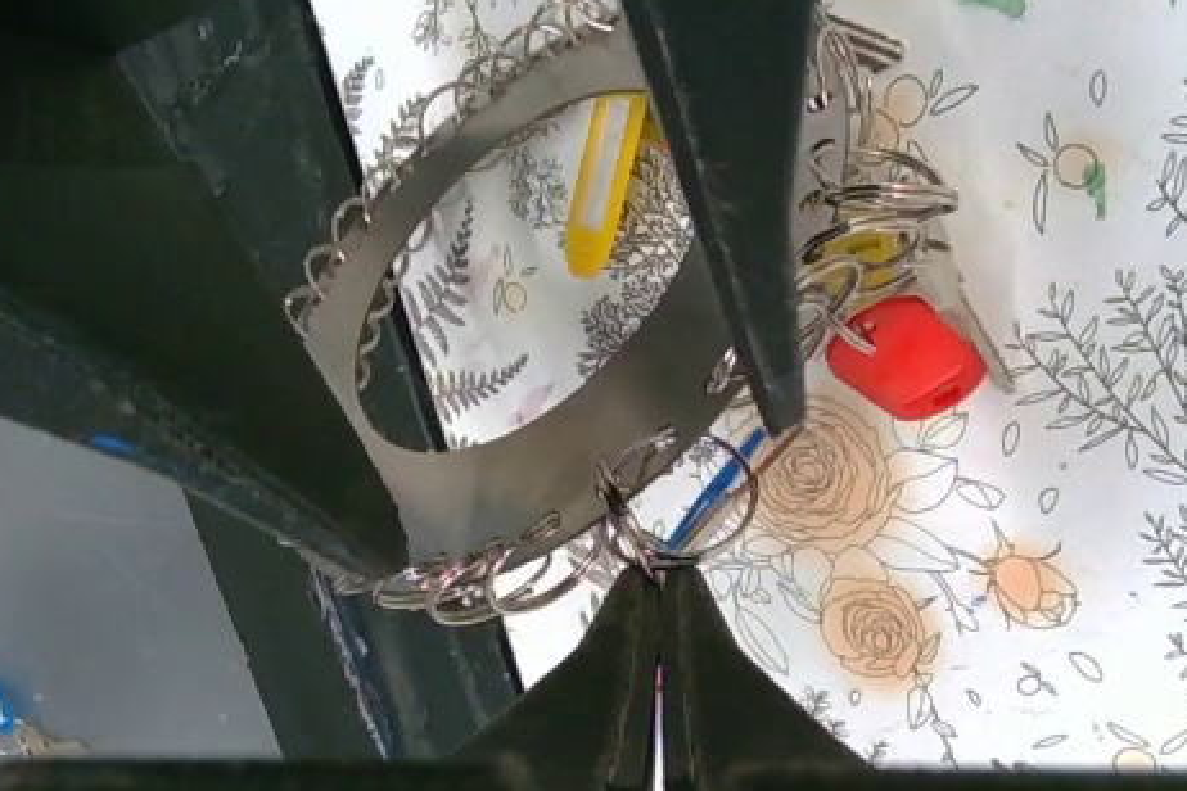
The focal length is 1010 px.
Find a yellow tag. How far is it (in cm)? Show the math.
Location: (615, 114)
Edges: (580, 277), (624, 94)
Size in the image = sqrt((624 - 580)^2 + (277 - 94)^2) = 188 px
Real size ≈ 4.3 cm
Depth = focal length * real size / size in the image = 1010 * 4.3 / 188 = 23.1 cm
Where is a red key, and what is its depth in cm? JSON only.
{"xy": [918, 371], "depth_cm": 17.8}
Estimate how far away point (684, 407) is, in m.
0.153
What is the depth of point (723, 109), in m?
0.092
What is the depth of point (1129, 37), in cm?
18.5
